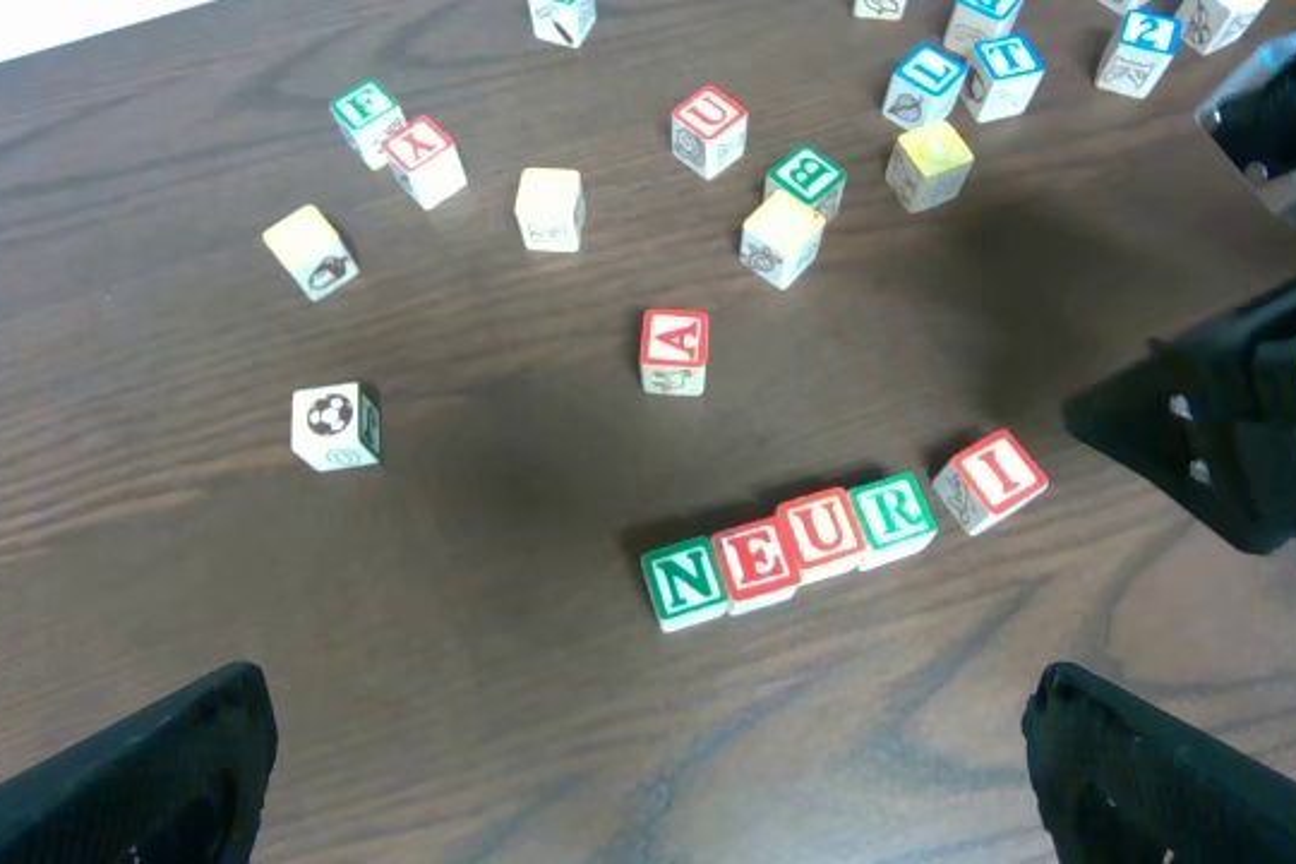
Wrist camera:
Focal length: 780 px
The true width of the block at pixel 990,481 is 4 cm.
